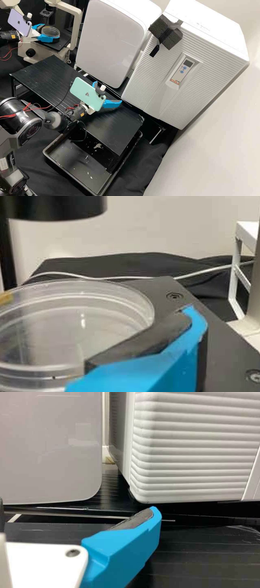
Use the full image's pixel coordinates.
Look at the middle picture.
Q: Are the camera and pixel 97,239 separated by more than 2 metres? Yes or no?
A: No
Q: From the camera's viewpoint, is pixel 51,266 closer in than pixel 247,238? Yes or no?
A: No
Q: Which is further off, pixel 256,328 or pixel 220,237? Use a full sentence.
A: Comparing pixel 220,237 and pixel 256,328, the more distant object is pixel 220,237.
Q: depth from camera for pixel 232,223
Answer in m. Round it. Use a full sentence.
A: Relative to the camera, pixel 232,223 sits at a depth of 0.83 metres.
